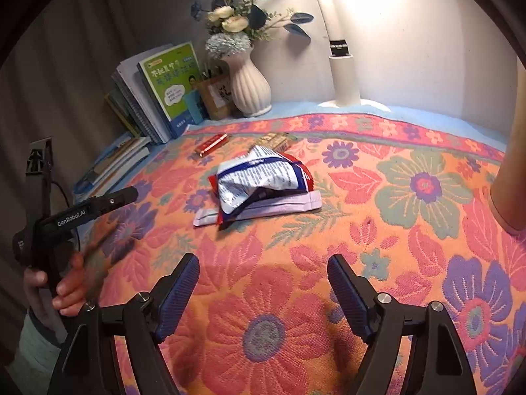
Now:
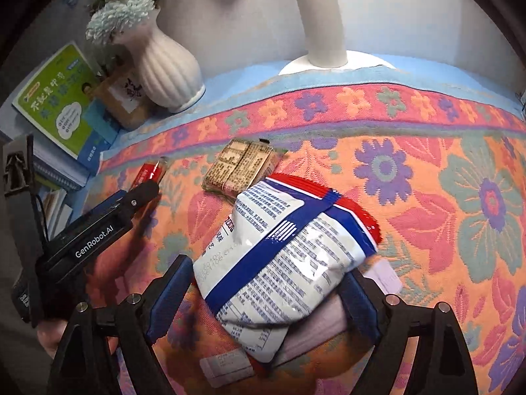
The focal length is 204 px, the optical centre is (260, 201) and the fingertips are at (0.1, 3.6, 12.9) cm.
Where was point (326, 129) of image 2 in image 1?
[318, 133]
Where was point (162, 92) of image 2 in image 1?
[243, 101]
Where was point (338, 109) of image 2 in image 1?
[328, 125]
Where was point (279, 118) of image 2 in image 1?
[297, 126]
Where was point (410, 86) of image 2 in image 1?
[382, 117]
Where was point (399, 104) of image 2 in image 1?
[368, 126]
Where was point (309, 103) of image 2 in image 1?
[315, 120]
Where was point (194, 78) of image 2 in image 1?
[265, 98]
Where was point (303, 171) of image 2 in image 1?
[297, 149]
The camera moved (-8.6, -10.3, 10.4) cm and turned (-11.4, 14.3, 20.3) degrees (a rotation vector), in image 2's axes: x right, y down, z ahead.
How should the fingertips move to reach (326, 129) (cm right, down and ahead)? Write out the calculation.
Match in image 1: (318, 133)
Lens distortion: small
Corrected for the turn = (318, 133) rotated by (11.4, -14.3, -20.3) degrees = (233, 79)
Disparity in x = 233 − 326 = -93 px
Pixels from centre = 233 − 260 = -27 px
Depth = (focal length × move right − pixels from centre × move ahead) / disparity = (204 × (-8.6) − (-27) × 10.4) / (-93) = (-1754.4 − (-280.8)) / (-93) = -1473.6 / (-93) = 15.8 cm
Right of the camera ≈ 5.6 cm
Down from the camera ≈ -6.1 cm
Offset = (right, down, depth) − fingertips = (5.6, -6.1, 15.8) − (0.1, 3.6, 12.9) = (5.5, -9.7, 2.9) cm
Between the fingers? no
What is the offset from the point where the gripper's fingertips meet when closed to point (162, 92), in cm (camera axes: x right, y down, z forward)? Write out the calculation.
Match in image 1: (243, 101)
Lens distortion: too large to triangulate
Depth ≈ 23.4 cm
Right of the camera ≈ -13.9 cm
Down from the camera ≈ -15.5 cm
Offset = (right, down, depth) − fingertips = (-13.9, -15.5, 23.4) − (0.1, 3.6, 12.9) = (-14.0, -19.1, 10.5) cm
Between the fingers? no
